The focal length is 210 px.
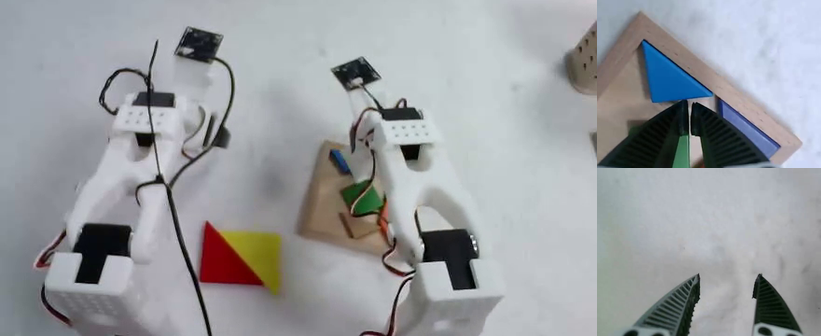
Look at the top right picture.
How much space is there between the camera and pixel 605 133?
129mm

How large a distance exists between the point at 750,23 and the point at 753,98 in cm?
4.4

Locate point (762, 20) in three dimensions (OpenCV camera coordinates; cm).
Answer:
(2.9, -3.4, 11.7)

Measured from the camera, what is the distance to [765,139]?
12.9 cm

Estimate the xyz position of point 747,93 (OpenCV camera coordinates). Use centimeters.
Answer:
(2.3, 0.5, 12.9)

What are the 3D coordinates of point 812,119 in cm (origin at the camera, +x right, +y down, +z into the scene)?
(6.3, 2.2, 13.7)

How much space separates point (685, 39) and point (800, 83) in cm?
7.2

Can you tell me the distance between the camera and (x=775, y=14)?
11.7 cm

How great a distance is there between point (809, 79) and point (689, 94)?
7.1cm

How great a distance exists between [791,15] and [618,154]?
10.8 cm

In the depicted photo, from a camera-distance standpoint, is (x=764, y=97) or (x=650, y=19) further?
(x=764, y=97)

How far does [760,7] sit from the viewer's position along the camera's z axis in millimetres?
115

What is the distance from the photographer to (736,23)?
0.12m

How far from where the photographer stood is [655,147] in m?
0.09

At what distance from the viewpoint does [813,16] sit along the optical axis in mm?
119

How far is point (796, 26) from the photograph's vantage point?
11.9 cm

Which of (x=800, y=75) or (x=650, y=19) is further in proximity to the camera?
(x=800, y=75)

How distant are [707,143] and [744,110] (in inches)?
1.48

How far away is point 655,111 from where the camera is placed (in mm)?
127
